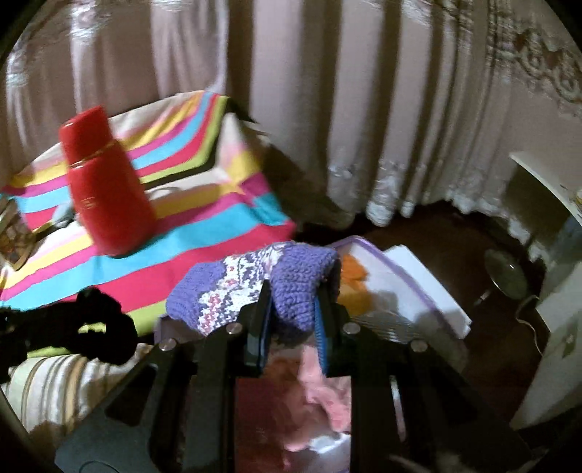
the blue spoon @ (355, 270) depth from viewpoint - No blue spoon visible
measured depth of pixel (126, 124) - 19.0 inches
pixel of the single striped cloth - (204, 254)
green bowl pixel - Not in the image
